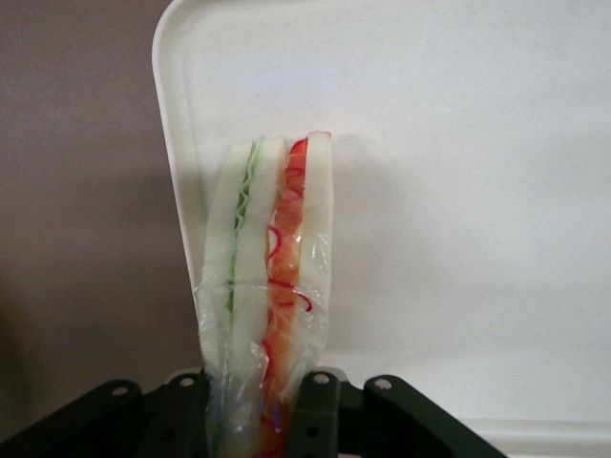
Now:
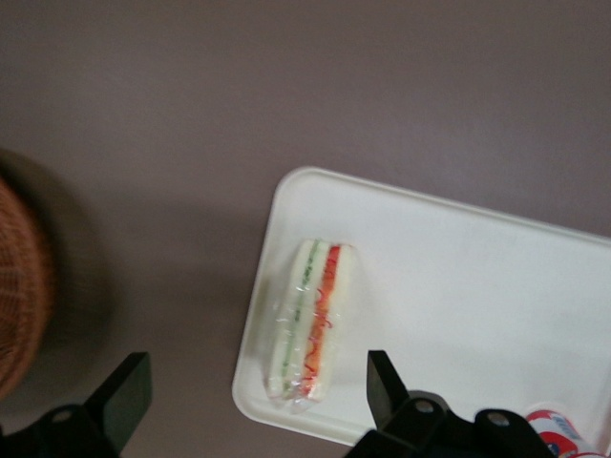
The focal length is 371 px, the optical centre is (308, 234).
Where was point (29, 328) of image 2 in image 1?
out of view
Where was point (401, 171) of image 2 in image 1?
out of view
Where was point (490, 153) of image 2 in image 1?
out of view
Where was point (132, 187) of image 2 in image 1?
out of view
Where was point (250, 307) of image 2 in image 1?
[194, 282]
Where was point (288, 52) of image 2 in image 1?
out of view
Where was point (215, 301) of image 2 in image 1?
[139, 288]
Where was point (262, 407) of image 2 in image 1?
hidden
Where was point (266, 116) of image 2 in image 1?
out of view
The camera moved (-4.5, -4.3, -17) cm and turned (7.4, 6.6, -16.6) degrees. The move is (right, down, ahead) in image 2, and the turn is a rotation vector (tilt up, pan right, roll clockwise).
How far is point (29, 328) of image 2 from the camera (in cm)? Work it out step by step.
Match in image 1: out of view, so can't triangulate
Estimated depth ~ 33.6 cm
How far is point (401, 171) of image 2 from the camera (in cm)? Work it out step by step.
Match in image 1: out of view, so can't triangulate
Estimated depth ~ 35.4 cm
